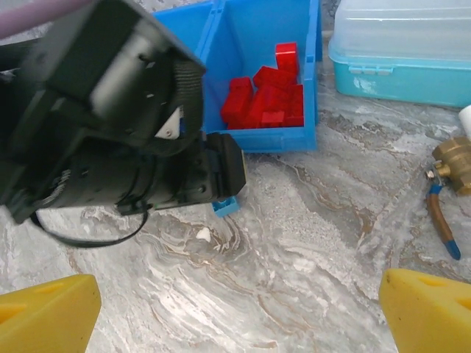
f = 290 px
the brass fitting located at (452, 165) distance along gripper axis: 8 in.
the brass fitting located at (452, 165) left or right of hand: Right.
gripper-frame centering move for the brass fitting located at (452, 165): 9 in right and 2 in down.
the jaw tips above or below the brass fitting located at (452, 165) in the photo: Below.
